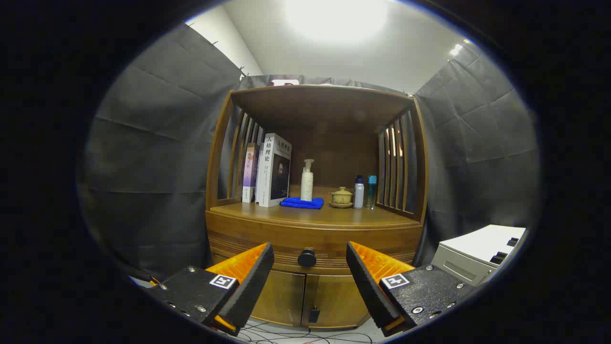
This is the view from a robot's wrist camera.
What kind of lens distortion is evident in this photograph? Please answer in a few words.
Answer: Wide-angle fisheye distortion.
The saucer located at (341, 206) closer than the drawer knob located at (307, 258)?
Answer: no
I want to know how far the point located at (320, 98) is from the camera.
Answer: 39.7 cm
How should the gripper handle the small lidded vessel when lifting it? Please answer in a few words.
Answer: Grip the body gently; keep it upright.
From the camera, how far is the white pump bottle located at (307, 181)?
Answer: 57.4 cm
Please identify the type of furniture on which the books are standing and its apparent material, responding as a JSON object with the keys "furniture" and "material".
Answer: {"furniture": "cabinet", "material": "wood"}
